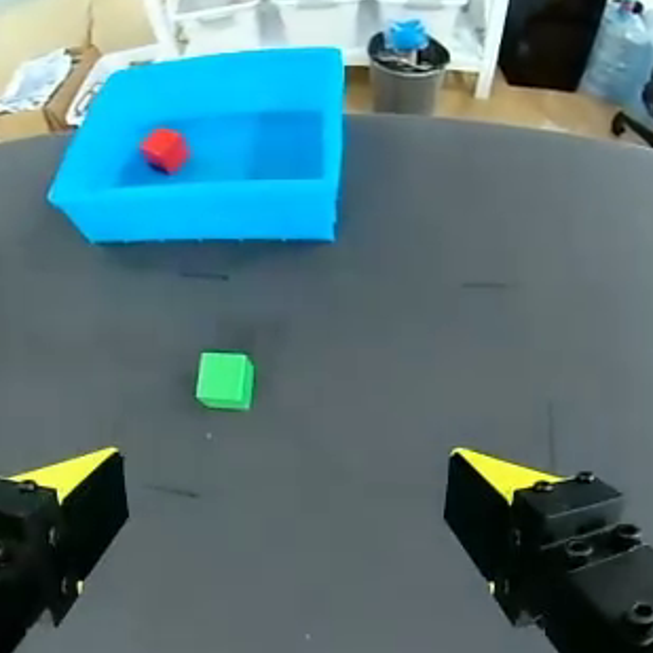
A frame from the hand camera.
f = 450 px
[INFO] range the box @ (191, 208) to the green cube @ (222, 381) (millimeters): 126
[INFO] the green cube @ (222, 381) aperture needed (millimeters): 37
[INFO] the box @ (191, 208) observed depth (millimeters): 309
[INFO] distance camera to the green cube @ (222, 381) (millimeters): 269
